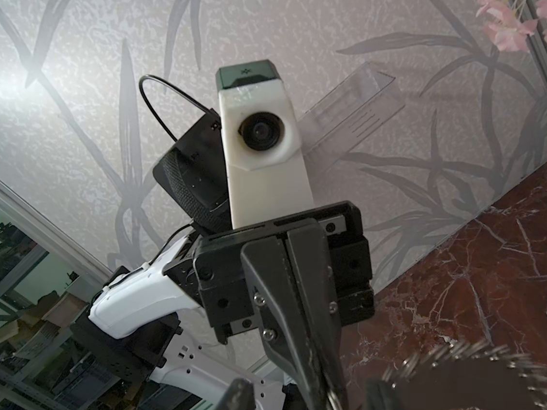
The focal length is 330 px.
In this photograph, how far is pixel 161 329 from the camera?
1.566ft

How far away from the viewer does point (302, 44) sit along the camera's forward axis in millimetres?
629

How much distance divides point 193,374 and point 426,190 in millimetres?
597

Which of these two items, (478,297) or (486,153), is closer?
(478,297)

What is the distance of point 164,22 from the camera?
0.62m

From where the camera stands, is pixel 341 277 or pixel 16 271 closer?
pixel 341 277

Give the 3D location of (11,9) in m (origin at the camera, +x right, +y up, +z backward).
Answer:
(-0.446, 0.314, -0.612)

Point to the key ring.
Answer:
(481,380)

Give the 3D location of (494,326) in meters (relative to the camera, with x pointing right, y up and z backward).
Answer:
(0.362, -0.185, -0.496)

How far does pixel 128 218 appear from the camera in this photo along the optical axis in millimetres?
751

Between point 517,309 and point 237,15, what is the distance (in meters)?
0.68

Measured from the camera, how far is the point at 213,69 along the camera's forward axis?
0.65m

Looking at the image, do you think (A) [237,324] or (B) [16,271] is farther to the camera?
(B) [16,271]

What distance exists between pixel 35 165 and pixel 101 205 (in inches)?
5.36

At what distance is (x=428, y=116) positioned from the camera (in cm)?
67.6

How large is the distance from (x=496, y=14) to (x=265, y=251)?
27.4 centimetres

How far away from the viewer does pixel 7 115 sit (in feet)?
2.21

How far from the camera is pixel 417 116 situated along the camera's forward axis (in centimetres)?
67.6
